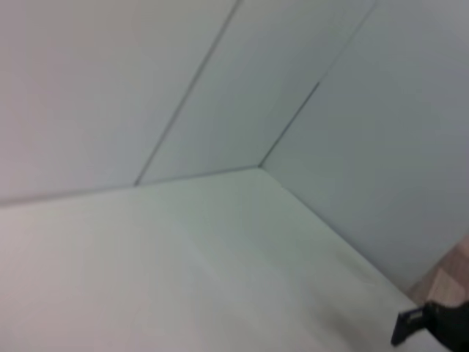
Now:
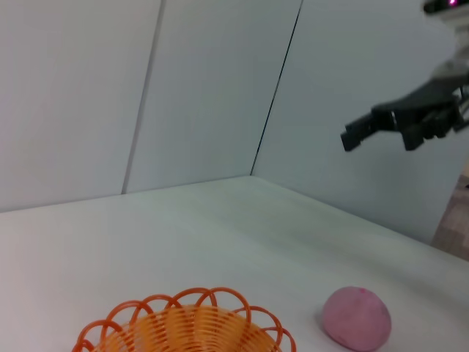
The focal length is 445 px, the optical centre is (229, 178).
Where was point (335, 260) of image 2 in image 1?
[317, 307]
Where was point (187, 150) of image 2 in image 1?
[206, 149]
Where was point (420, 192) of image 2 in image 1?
[412, 243]
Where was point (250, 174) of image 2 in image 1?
[260, 166]
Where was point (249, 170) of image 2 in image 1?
[259, 161]
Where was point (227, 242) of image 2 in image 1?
[223, 272]
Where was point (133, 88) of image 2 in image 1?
[173, 96]
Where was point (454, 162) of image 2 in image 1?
[455, 229]
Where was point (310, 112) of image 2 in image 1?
[336, 130]
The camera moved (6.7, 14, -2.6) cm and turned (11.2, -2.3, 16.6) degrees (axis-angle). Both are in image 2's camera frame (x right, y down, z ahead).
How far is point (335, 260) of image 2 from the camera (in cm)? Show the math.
Match in image 1: (317, 307)
Lens distortion: small
With the camera's turn undone = (317, 307) rotated by (-11.2, 2.3, -16.6) degrees = (392, 372)
Parallax in y = 372 - 260 = 112 px
Pixels from centre = 372 - 178 = 194 px
Depth = (focal length × move down - pixels from centre × move ahead) / parallax = (445 × 14 - 194 × (-2.6)) / 112 = (6230 - (-504.4)) / 112 = 6734.4 / 112 = 60.1 cm
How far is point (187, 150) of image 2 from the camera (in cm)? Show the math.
Match in image 1: (206, 149)
Lens distortion: small
With the camera's turn undone = (206, 149) rotated by (-11.2, 2.3, -16.6) degrees = (229, 240)
Parallax in y = 240 - 150 = 90 px
Pixels from centre = 240 - 178 = 62 px
Depth = (focal length × move down - pixels from centre × move ahead) / parallax = (445 × 14 - 62 × (-2.6)) / 90 = (6230 - (-161.2)) / 90 = 6391.2 / 90 = 71.0 cm
